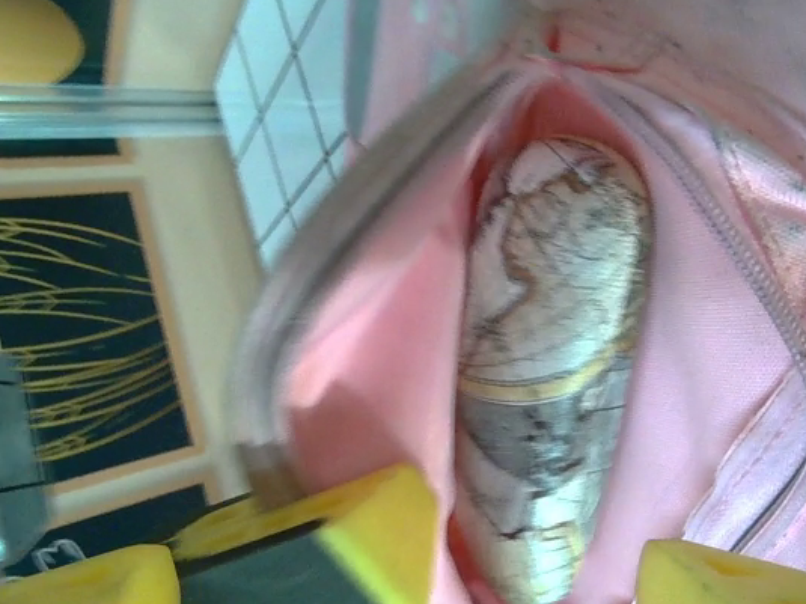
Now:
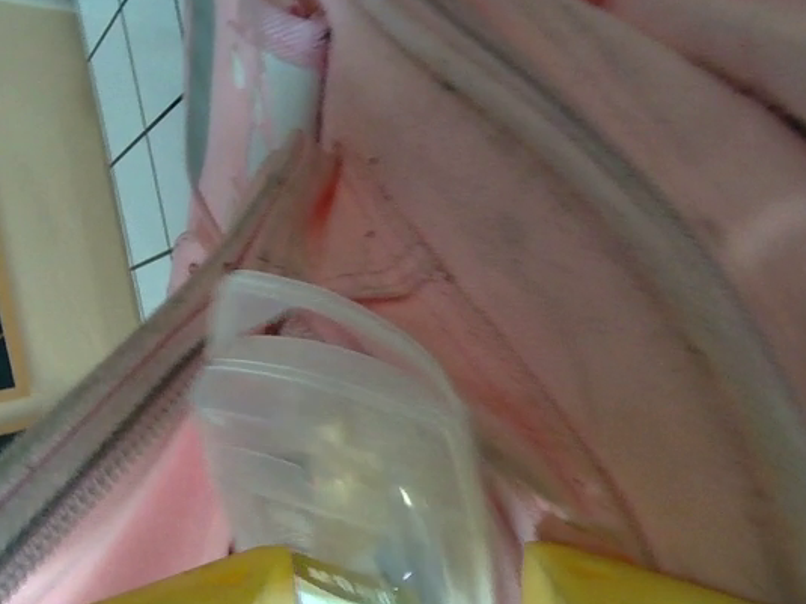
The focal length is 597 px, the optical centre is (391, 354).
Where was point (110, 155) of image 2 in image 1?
[257, 236]
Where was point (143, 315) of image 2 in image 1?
hidden
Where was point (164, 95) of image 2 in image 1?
[303, 174]
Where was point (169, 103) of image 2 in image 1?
[307, 178]
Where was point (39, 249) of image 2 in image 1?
[205, 325]
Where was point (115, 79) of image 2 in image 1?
[258, 173]
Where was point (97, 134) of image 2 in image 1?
[243, 226]
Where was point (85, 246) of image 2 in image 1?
[240, 319]
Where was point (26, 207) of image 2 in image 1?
[193, 292]
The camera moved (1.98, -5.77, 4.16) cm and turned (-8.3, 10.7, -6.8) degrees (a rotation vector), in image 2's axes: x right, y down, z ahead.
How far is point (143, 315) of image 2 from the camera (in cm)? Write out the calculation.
Match in image 1: hidden, so can't triangulate
Depth ≈ 57.6 cm
